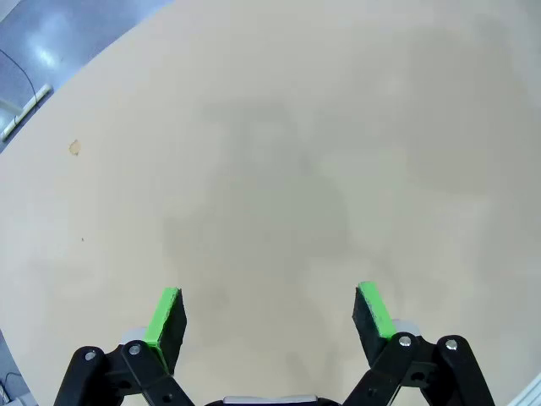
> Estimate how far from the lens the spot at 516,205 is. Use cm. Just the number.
23.0
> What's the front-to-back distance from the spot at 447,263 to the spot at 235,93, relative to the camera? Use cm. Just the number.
3.9
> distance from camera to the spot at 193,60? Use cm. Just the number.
28.4
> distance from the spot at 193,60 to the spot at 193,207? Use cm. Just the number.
15.3
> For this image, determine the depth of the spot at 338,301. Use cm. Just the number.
24.2
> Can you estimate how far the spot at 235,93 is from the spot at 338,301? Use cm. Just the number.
20.8
